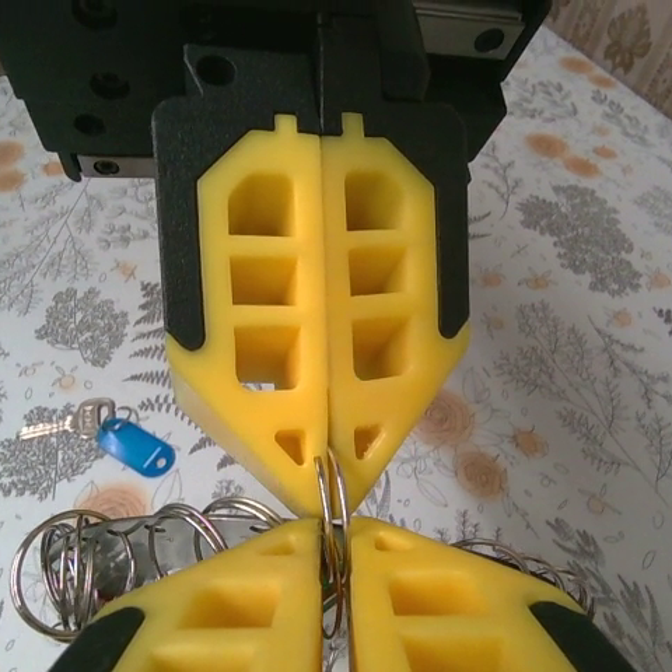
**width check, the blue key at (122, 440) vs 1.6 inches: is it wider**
No.

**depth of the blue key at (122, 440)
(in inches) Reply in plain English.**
Relative to the camera, the blue key at (122, 440) sits at a depth of 12.1 inches.

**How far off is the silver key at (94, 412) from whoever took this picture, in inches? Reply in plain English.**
Relative to the camera, the silver key at (94, 412) sits at a depth of 12.7 inches.

